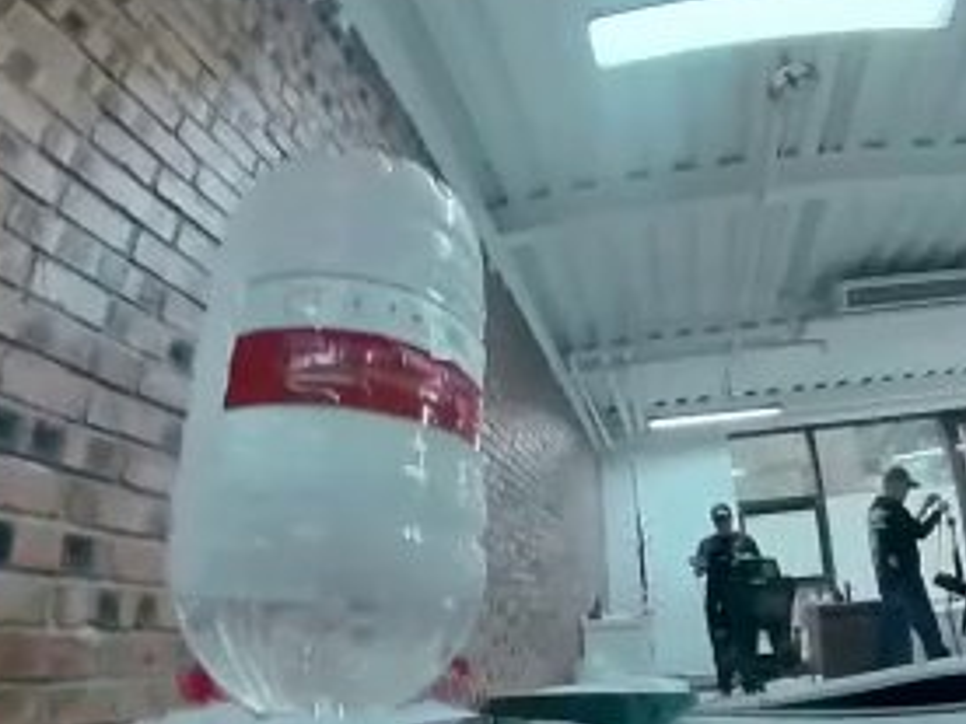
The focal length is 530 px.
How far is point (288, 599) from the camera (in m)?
0.285
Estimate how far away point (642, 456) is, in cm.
448.2
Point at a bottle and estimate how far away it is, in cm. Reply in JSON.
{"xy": [323, 561], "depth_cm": 29.4}
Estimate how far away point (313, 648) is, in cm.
29.0
